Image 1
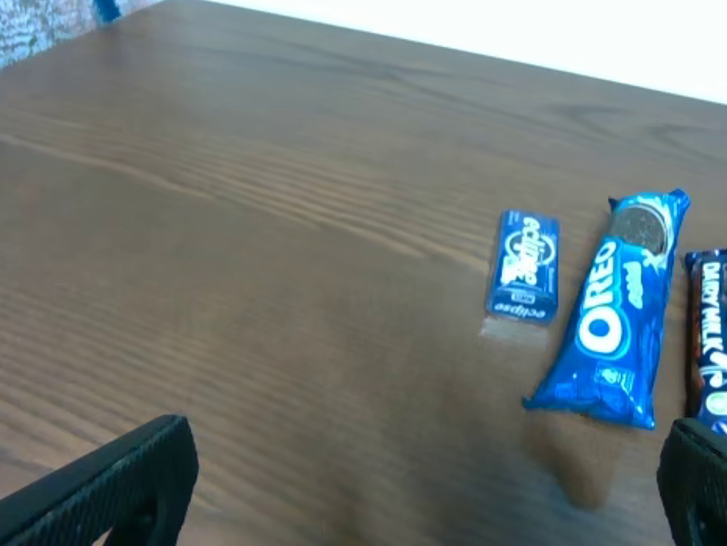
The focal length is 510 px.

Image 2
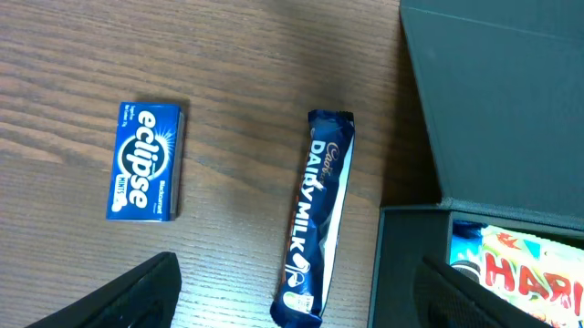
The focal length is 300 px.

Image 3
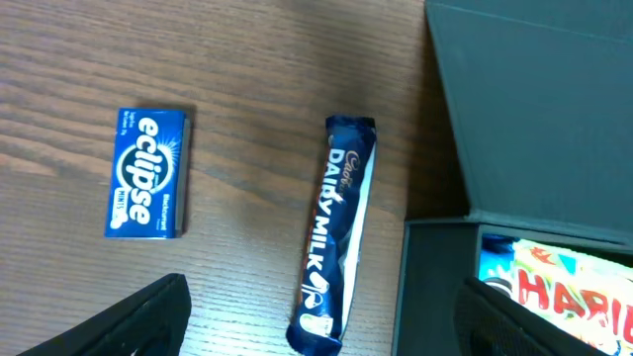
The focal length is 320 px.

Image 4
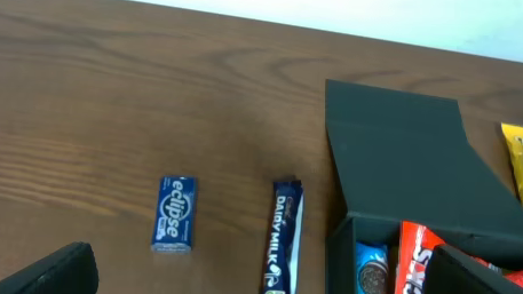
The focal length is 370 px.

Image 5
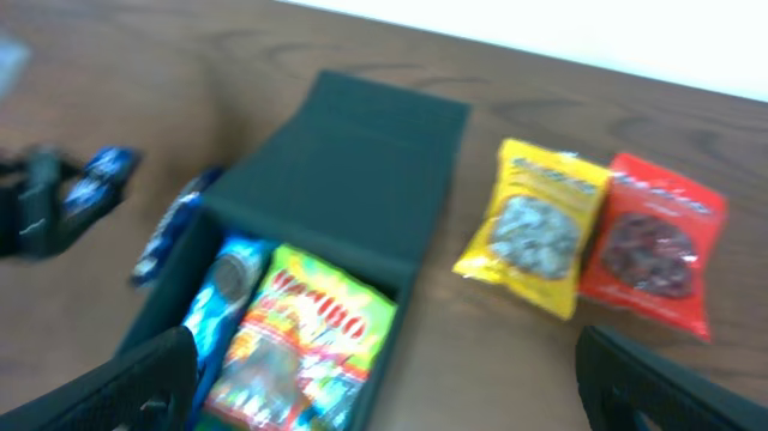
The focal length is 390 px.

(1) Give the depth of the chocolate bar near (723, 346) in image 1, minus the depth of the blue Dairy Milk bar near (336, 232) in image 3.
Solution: 75 millimetres
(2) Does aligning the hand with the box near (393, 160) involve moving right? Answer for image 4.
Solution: yes
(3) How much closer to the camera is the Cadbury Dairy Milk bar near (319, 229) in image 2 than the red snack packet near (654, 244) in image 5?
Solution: 169 millimetres
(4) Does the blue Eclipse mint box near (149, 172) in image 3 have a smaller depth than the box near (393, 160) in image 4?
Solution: yes
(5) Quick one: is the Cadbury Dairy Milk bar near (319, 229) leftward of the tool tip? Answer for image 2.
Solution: no
